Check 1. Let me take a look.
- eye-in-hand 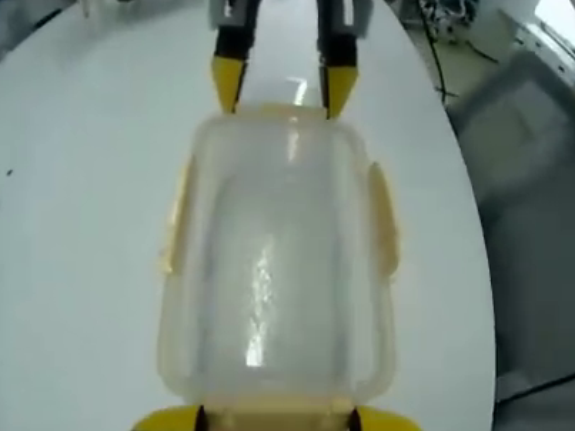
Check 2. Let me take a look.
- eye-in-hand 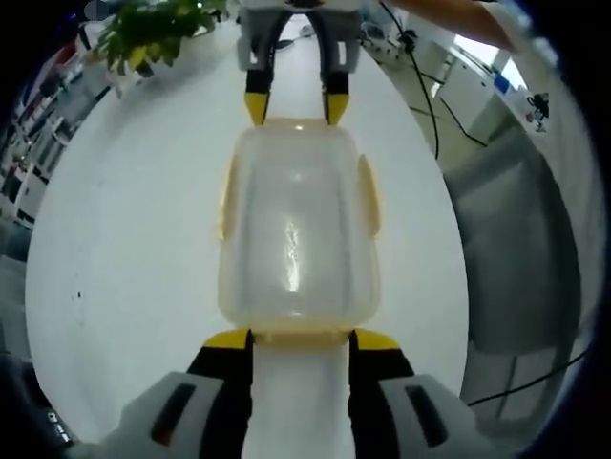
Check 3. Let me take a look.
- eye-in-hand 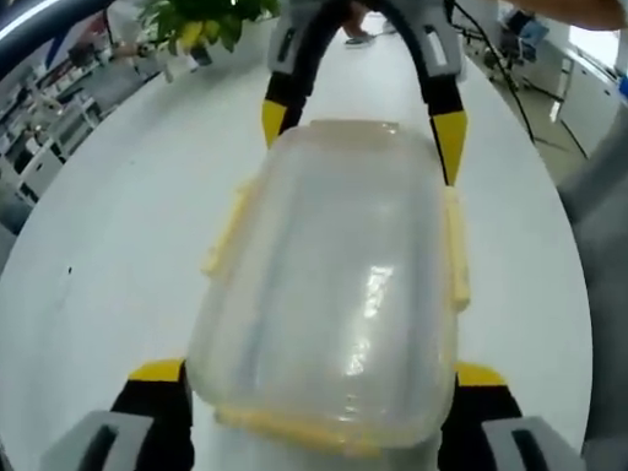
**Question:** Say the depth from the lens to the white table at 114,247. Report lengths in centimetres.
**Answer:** 24.5 cm

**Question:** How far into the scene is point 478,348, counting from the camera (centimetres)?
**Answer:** 13.5 cm

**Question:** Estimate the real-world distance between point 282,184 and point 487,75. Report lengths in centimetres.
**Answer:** 314.0 cm

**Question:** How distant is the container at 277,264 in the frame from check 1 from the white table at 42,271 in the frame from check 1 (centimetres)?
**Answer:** 23.5 cm

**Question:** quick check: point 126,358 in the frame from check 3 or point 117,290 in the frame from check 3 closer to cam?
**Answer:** point 126,358 in the frame from check 3

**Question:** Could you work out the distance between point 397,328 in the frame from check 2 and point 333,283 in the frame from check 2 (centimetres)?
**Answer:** 9.5 cm

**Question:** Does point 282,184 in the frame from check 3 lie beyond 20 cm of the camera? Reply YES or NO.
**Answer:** NO

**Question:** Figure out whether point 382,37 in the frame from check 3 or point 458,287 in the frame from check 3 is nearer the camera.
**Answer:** point 458,287 in the frame from check 3

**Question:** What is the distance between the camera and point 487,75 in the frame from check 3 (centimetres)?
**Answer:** 193.2 cm

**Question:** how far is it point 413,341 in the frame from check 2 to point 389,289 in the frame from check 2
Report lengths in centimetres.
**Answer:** 7.1 cm

